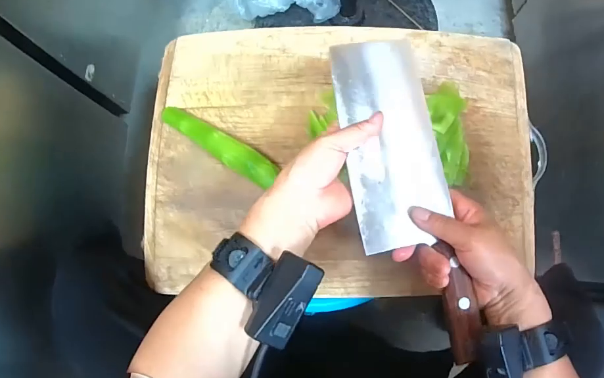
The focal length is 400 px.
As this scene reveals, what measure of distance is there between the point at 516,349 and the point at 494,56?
0.378 m

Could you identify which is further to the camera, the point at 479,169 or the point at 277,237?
the point at 479,169

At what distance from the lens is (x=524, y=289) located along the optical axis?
29.6cm

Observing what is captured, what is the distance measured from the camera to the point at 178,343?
0.275 meters

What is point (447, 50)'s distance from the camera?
18.73 inches

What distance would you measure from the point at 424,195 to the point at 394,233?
0.045 metres

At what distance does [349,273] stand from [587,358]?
11.47 inches

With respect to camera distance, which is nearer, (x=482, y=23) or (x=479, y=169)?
(x=479, y=169)

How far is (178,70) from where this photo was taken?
515 millimetres

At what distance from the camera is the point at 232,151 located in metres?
0.450

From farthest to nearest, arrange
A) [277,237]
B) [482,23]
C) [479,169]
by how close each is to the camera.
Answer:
[482,23] > [479,169] > [277,237]

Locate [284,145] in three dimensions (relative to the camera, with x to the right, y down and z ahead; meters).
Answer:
(-0.022, -0.051, 0.479)

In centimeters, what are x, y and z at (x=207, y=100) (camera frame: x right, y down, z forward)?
(-12.6, -11.2, 50.2)

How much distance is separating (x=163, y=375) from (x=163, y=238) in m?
0.243

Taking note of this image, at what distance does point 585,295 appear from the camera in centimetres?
36.5

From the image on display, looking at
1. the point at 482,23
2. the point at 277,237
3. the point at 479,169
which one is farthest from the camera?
the point at 482,23

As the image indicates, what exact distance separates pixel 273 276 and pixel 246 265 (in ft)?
0.089

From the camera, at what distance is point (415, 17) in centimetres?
83.3

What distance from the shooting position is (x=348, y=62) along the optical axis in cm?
37.6

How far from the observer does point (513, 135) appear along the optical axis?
45.1cm

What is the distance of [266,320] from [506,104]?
1.283ft

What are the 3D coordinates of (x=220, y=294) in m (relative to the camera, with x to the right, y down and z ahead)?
(-0.064, 0.077, 0.295)
